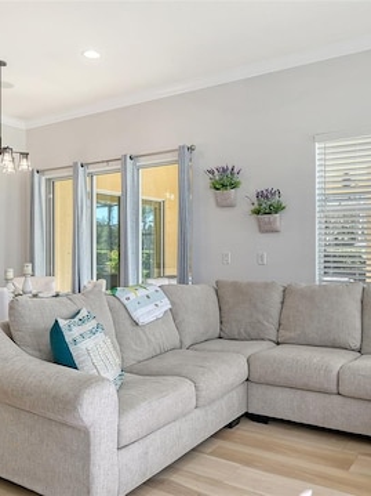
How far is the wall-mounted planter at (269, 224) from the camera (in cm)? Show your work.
Edge pixels: (255, 220), (281, 220)
Real size ≈ 23.1 cm
Size in pixels = 281 − 255 = 26 px
Focal length ≈ 460 px
Depth = focal length × real size / size in pixels = 460 × 23.1 / 26 = 408.7 cm
